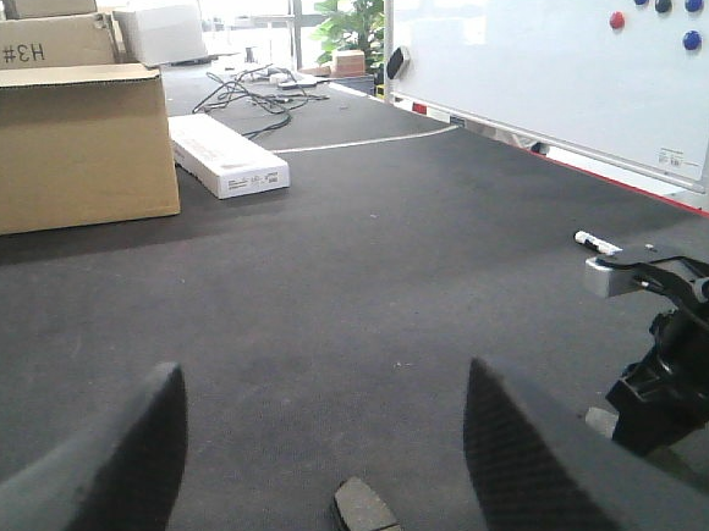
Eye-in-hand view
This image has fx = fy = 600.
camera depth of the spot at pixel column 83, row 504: 7.1 centimeters.
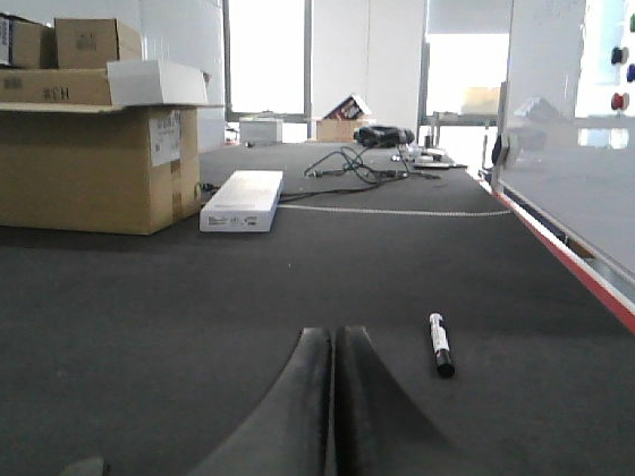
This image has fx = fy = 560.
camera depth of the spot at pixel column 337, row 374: 11.1 centimeters.
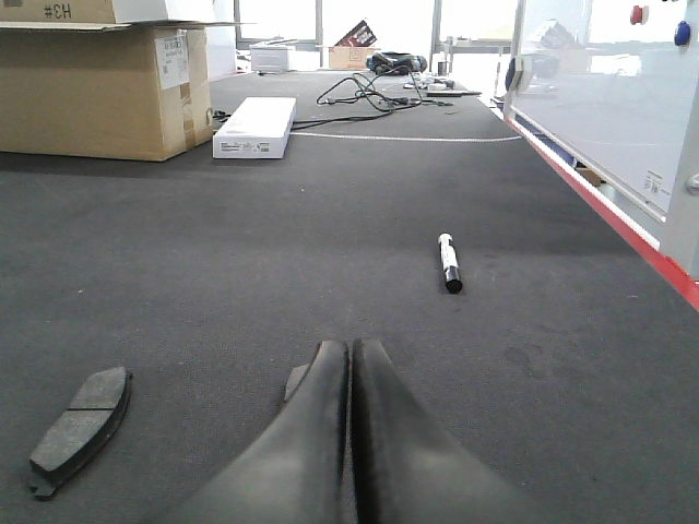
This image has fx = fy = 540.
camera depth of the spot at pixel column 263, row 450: 7.6 centimeters.
